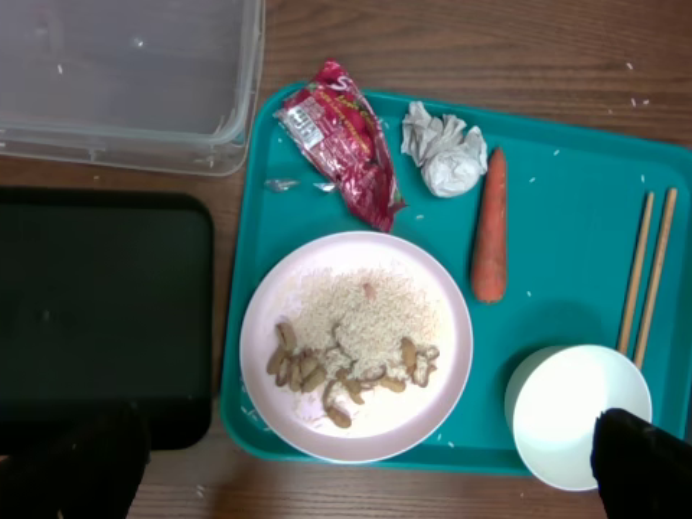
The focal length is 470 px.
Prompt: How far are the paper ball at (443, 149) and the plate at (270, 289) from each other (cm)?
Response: Around 17.4cm.

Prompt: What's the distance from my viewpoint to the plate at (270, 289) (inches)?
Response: Around 14.6in.

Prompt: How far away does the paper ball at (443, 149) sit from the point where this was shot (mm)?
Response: Around 363mm.

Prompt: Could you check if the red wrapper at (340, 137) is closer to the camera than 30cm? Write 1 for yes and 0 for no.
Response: 0

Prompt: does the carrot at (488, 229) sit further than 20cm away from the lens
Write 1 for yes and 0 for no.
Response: 1

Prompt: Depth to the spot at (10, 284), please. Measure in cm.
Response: Around 36.6cm.

